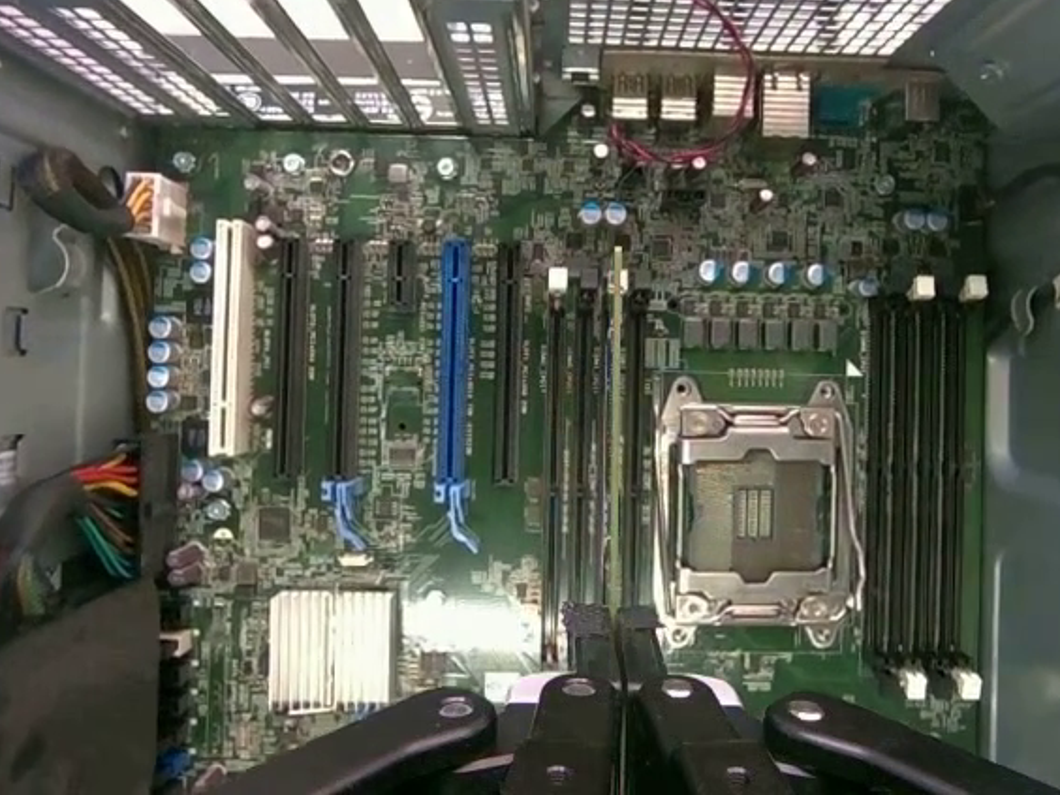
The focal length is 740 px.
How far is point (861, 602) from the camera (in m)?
0.28
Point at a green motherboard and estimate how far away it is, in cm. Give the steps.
Pixel: (750, 282)
Opposite edges: (185, 444), (982, 422)
Apparent span = √((982 - 185)² + (444 - 422)²) = 797 px
Physical span ≈ 30.6 cm
Distance = focal length · physical span / apparent span = 740 · 30.6 / 797 = 28.4 cm
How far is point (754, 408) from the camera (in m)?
0.28
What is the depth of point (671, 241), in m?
0.29
